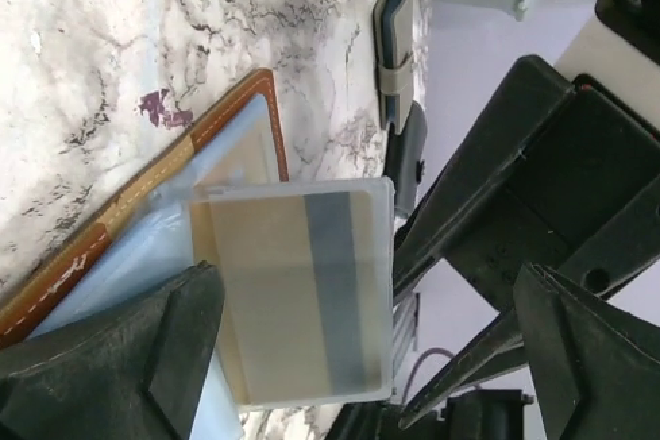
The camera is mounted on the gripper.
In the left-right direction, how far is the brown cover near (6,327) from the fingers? 6.7 centimetres left
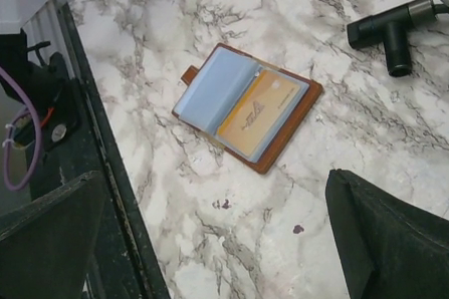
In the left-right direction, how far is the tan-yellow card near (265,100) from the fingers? 4.0 centimetres right
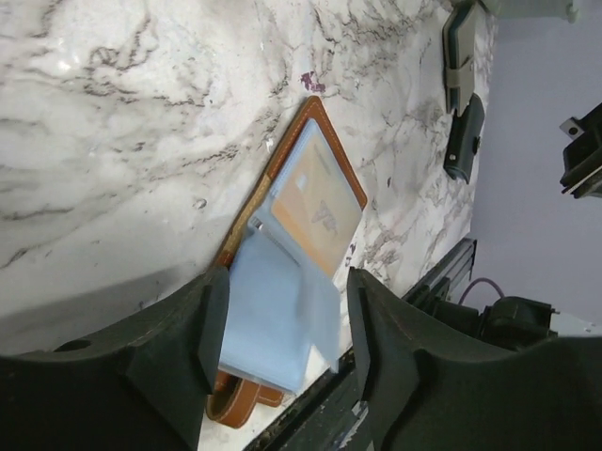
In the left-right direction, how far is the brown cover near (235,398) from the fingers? 2.7 centimetres left
